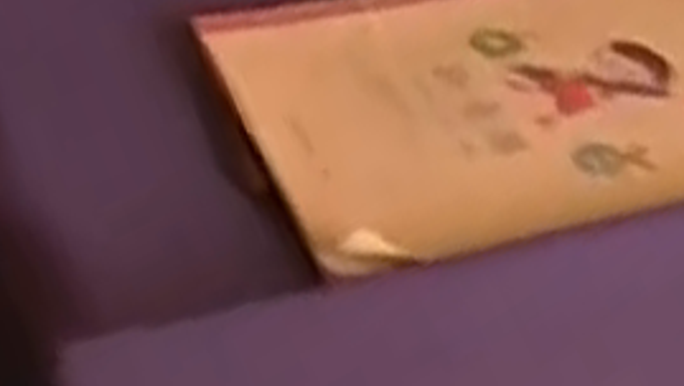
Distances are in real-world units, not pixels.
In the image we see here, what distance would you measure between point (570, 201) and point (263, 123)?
107 mm

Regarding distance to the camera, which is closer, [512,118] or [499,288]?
[499,288]

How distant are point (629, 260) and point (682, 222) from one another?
0.026 m

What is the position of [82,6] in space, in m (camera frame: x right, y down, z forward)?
(-0.096, -0.069, 0.629)

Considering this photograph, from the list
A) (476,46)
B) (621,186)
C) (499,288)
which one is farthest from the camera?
(476,46)

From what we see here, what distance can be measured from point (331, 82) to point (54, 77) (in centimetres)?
9.9

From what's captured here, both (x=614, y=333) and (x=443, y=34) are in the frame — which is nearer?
(x=614, y=333)

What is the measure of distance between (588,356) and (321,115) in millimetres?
134

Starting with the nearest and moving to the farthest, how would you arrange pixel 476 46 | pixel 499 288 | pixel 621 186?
pixel 499 288 → pixel 621 186 → pixel 476 46

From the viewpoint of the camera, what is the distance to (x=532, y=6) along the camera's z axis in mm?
645

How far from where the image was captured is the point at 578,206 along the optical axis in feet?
1.858

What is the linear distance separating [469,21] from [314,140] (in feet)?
0.327

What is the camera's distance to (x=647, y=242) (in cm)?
52.5

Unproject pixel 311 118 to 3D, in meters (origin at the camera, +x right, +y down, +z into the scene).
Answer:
(-0.010, -0.026, 0.580)

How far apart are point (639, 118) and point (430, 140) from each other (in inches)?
2.97

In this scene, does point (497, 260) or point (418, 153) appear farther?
point (418, 153)

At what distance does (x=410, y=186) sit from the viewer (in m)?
0.573

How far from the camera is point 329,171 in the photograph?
566mm

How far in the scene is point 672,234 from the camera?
0.528 meters

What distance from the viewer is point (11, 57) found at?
0.610 meters

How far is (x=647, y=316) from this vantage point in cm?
51.4

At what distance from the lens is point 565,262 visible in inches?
20.34

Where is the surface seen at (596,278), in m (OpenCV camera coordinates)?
(0.078, 0.026, 0.515)
